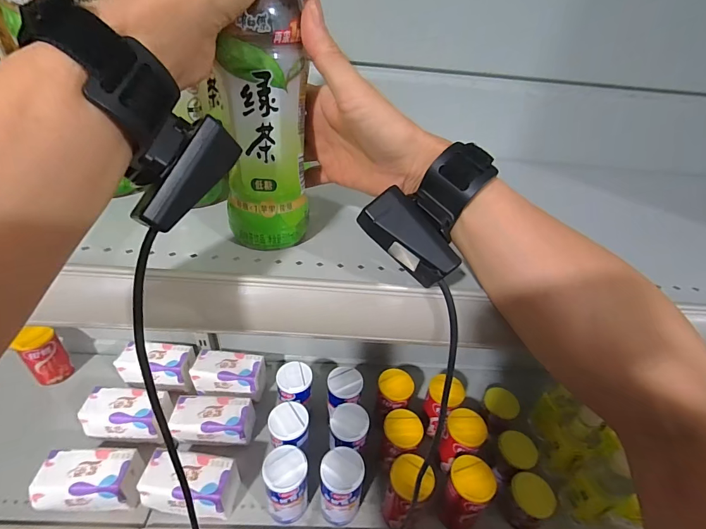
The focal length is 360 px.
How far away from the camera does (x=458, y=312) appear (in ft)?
0.851

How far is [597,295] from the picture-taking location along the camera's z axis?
19.9cm

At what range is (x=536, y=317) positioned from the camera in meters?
0.218

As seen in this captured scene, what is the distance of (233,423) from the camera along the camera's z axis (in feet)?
2.067

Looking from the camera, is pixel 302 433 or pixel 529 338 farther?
pixel 302 433

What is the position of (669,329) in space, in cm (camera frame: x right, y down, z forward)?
(17.1, 3.5, 19.3)

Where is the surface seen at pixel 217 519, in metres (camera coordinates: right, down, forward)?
(-0.213, 0.403, 0.564)

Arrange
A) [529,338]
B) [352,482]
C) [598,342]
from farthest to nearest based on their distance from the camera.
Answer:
[352,482], [529,338], [598,342]

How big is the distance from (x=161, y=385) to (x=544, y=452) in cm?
76.8

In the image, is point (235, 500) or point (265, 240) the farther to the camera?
point (235, 500)

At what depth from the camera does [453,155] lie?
0.235 meters

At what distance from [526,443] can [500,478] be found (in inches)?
3.11

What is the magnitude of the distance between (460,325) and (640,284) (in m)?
0.108

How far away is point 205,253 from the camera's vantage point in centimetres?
29.2

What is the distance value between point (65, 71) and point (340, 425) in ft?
1.915

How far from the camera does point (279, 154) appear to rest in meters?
0.260

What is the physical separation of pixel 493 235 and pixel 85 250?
30.7 centimetres

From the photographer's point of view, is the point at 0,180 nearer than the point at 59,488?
Yes

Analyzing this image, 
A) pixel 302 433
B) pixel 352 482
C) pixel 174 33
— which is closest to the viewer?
pixel 174 33

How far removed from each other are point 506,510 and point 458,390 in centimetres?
20.1

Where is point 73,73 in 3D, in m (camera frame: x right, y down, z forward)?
(-0.108, -0.074, 0.138)

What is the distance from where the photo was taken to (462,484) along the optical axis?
1.755 ft

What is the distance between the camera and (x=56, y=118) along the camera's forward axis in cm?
13.2
